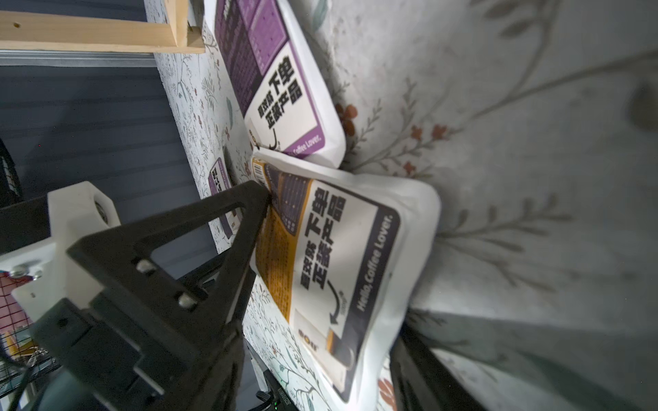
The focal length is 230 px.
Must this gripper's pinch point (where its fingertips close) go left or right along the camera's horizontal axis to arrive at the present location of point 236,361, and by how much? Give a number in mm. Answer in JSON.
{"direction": "left", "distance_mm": 32}

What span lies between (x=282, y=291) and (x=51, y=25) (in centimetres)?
24.5

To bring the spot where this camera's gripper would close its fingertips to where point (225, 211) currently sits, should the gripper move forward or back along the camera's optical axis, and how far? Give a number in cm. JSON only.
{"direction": "forward", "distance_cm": 3.7}

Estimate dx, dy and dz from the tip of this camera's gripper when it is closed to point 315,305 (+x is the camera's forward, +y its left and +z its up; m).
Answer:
(0.019, 0.003, 0.003)

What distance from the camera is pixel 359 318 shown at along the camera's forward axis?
9.3 centimetres

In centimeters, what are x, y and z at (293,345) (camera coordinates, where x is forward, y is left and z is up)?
(22.5, 2.5, -13.1)

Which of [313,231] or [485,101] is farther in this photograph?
[313,231]

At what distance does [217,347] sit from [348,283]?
51 mm

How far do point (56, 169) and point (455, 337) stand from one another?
731 mm

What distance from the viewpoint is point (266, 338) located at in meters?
0.332

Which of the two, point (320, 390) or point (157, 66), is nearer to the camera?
point (320, 390)

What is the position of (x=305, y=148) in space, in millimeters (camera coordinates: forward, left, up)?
(102, 6, 22)

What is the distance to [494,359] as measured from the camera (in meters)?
0.066

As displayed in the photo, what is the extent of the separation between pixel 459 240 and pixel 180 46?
26.7cm

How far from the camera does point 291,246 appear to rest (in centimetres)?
12.4

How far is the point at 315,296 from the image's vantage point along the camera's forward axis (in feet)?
0.371

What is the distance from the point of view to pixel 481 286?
0.211 feet

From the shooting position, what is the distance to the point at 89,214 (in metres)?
0.141

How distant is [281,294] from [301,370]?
0.134 m

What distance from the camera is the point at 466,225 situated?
64 mm

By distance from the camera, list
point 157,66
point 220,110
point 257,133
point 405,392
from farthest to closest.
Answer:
point 157,66, point 220,110, point 257,133, point 405,392

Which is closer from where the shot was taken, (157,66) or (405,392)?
(405,392)

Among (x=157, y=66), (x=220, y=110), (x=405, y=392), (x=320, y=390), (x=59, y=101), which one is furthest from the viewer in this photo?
(x=157, y=66)

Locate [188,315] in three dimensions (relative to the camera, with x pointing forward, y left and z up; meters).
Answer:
(0.095, 0.053, -0.044)

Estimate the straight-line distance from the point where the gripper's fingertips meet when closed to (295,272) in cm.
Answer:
3.6

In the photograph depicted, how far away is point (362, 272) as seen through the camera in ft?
0.285

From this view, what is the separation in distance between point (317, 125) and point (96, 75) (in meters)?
0.756
